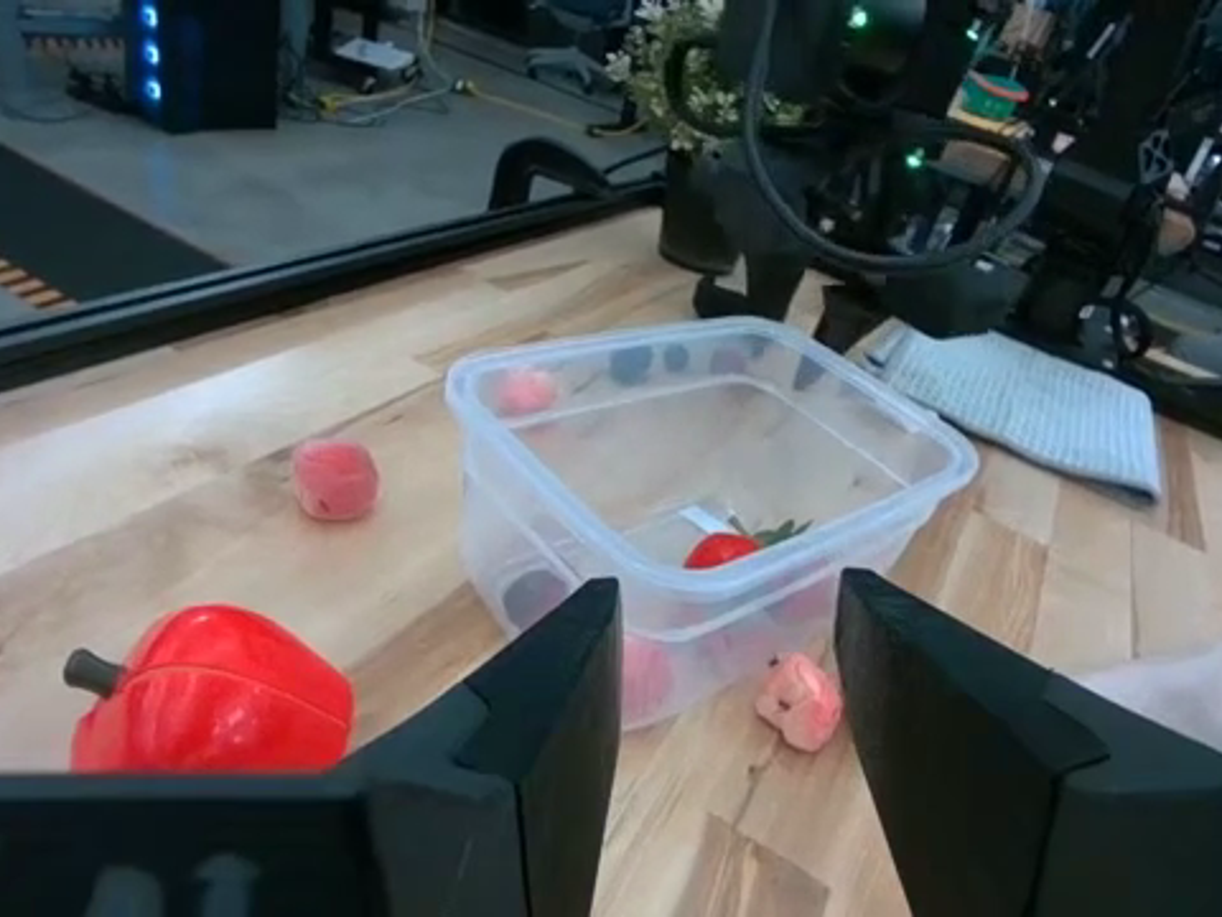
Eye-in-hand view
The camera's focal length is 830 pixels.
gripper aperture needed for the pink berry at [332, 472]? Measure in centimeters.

3.0 cm.

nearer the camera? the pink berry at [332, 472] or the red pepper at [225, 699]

The red pepper.

